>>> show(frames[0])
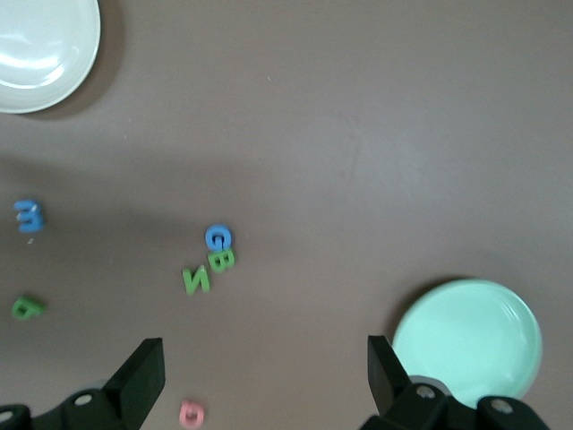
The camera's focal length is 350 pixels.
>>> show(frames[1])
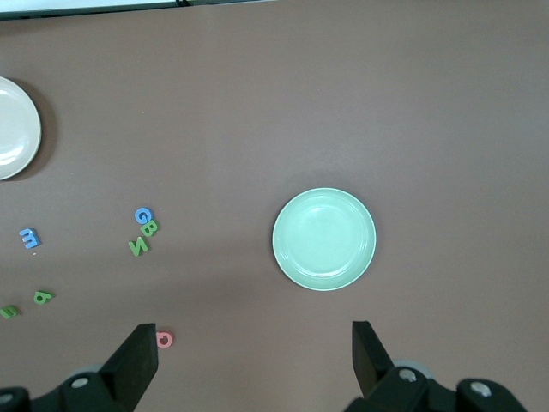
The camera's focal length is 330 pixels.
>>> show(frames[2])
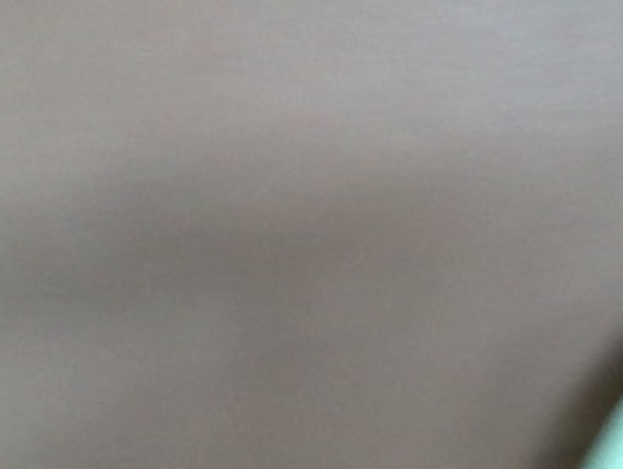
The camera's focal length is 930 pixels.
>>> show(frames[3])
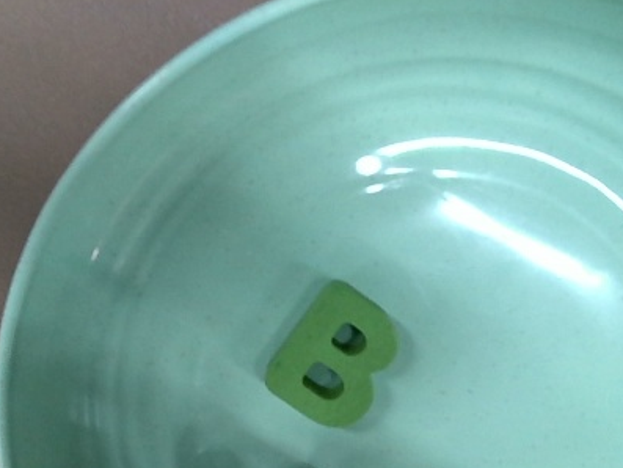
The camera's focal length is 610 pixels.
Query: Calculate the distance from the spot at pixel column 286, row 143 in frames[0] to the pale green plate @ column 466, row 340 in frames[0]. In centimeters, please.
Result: 36.1
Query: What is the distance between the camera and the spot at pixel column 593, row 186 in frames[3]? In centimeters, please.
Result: 14.0
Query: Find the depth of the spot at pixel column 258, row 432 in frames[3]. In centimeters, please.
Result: 14.8
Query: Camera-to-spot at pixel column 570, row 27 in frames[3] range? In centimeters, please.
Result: 12.7
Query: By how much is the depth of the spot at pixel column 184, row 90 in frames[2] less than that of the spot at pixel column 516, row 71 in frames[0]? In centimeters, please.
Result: 20.9
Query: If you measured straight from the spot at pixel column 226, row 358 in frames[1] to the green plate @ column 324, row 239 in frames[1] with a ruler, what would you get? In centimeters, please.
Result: 31.2
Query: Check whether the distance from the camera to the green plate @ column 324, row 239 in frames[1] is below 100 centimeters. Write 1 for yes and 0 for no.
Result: 1
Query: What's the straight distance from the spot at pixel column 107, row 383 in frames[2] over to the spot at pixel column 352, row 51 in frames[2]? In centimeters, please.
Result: 9.4
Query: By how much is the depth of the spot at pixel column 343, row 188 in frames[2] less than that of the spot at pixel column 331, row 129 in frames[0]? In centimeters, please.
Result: 21.3
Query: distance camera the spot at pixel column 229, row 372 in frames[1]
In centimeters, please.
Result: 66.9
